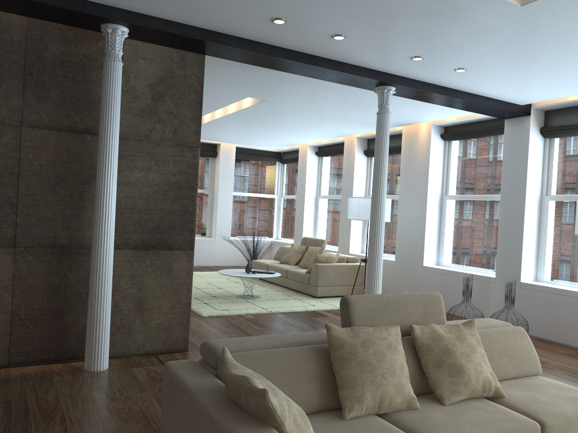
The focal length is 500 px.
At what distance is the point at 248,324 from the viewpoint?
6219mm

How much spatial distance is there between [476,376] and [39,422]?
8.90 ft

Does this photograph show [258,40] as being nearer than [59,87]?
No

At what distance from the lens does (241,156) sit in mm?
12641

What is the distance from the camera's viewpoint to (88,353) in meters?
4.18

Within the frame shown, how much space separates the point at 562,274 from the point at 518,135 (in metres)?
1.92

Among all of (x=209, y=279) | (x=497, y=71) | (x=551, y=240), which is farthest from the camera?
(x=209, y=279)

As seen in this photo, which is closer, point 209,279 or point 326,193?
point 209,279

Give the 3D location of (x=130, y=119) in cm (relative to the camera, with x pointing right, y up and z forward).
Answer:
(-144, 88, 455)

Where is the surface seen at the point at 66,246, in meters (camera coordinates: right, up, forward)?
(-1.92, -0.26, 4.32)

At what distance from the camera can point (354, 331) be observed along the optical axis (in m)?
2.78

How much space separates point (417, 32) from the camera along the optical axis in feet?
13.8

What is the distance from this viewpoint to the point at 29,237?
4183 mm

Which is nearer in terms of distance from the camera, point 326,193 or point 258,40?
point 258,40

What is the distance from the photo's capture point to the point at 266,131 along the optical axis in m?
9.93

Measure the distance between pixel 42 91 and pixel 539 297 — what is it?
20.0 ft

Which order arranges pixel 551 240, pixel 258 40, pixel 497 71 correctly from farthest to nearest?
pixel 551 240 → pixel 497 71 → pixel 258 40

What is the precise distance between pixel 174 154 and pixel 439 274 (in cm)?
492

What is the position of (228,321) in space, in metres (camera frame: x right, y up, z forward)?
(-0.76, -1.33, 6.31)

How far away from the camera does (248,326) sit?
6100mm

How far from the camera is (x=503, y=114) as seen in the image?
6.66 meters

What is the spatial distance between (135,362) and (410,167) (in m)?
5.80

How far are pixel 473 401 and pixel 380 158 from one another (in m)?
3.23
